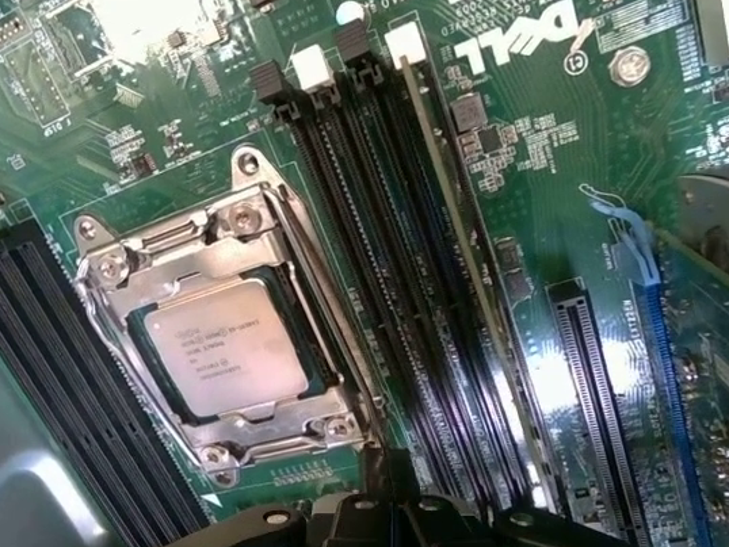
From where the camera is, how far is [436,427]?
0.526 ft

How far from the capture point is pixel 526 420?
6.10 inches

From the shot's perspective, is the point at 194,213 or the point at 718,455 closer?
the point at 718,455

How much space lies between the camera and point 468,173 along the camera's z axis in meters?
0.136

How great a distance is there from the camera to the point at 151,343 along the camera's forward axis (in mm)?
161

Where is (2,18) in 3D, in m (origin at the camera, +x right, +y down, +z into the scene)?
(-0.096, -0.068, 0.140)

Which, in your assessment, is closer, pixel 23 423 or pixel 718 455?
pixel 718 455

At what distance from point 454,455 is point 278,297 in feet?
0.240

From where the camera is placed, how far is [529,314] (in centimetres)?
14.6

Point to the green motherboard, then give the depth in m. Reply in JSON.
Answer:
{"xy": [548, 173], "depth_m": 0.133}

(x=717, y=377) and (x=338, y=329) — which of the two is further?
(x=338, y=329)

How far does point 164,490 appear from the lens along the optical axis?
188 millimetres

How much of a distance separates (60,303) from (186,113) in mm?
76

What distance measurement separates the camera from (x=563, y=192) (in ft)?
0.441

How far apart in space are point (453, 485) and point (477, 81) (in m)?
0.117

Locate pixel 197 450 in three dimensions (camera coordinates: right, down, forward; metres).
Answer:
(-0.056, 0.059, 0.173)

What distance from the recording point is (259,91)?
0.117 m

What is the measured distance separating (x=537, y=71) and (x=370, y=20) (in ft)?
0.133
